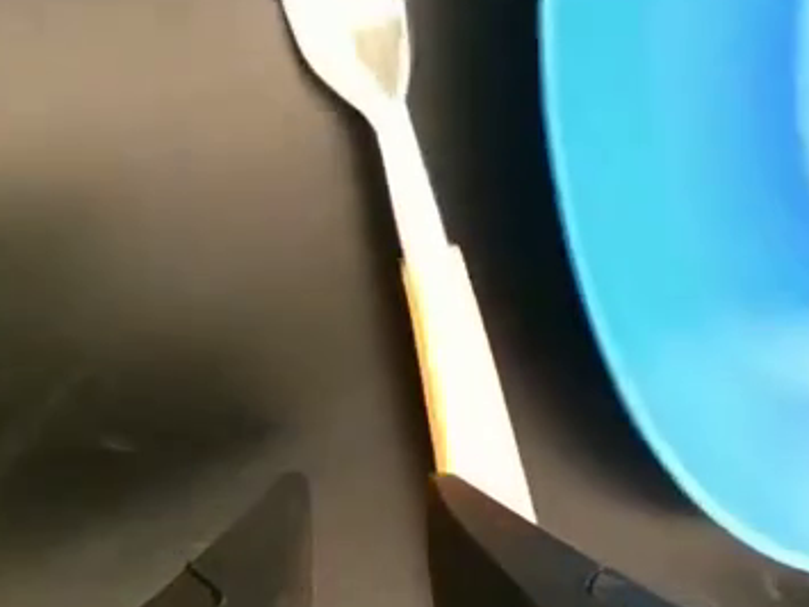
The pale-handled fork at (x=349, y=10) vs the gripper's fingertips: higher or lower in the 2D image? higher
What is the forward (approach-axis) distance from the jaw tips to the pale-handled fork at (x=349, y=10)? 39 mm
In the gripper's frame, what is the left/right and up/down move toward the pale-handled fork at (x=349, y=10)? left by 3 mm, up by 72 mm
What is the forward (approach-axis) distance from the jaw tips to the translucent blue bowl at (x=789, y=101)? 78 mm
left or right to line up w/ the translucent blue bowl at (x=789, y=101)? right
